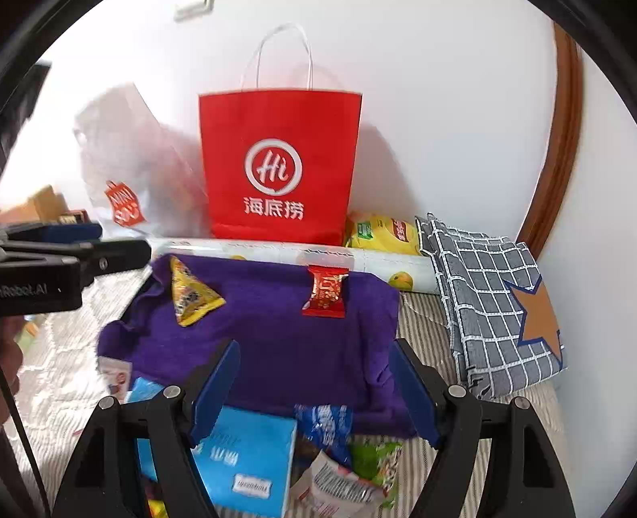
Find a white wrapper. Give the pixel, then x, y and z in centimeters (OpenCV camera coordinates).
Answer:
(338, 484), at (1.7, 17.3, 13.1)

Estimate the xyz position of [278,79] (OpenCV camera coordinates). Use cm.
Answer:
(-6.9, -32.3, 35.4)

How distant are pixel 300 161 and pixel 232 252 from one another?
16.2 centimetres

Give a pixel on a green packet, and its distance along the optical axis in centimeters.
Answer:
(379,460), 14.1 centimeters

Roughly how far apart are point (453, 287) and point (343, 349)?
16.7 cm

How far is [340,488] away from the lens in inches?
5.10

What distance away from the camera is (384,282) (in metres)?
0.337

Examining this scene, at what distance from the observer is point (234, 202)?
14.67 inches

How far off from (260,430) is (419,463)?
167 millimetres

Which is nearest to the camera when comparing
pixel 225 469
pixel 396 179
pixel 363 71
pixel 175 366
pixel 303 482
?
pixel 225 469

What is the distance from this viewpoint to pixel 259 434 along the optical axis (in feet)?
0.480

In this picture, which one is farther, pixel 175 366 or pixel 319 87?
pixel 319 87

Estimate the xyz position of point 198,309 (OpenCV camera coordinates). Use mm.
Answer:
(-159, 64, 296)

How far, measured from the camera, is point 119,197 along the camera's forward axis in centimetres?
32.1

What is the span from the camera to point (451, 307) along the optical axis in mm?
306

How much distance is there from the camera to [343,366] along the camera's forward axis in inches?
10.13

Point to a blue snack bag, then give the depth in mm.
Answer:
(326, 424), 160 mm

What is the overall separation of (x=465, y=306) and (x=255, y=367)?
0.878 feet

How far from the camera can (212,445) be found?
13.1cm

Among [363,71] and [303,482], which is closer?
[303,482]
